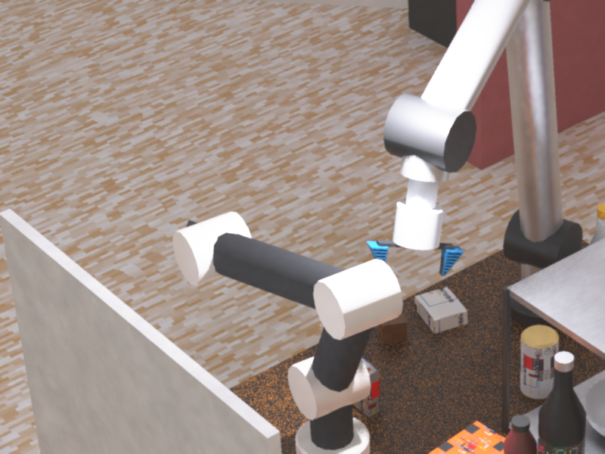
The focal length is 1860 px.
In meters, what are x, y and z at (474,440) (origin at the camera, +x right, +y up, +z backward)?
(0.289, -0.357, -3.120)

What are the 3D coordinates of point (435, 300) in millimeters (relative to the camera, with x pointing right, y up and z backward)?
(251, -138, -3515)

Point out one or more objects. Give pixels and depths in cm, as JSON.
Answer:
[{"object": "can", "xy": [538, 361], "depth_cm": 325.2}, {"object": "block", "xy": [393, 330], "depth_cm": 344.6}]

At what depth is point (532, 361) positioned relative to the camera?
3.256 metres

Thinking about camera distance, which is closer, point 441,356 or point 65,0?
point 441,356

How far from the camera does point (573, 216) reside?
5076 mm

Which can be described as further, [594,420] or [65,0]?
[65,0]

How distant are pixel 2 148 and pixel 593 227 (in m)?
1.771

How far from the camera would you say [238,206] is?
5209 millimetres

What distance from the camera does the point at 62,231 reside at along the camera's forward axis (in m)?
5.149

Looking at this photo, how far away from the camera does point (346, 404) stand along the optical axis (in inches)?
122.78

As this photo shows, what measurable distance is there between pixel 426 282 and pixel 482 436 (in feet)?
5.728

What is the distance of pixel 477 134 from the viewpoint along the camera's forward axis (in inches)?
206.21

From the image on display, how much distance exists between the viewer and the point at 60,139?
5564mm

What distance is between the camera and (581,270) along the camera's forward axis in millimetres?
3097

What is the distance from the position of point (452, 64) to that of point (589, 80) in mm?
2541

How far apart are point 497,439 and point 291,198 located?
2.183m

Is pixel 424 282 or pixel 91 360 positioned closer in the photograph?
pixel 91 360
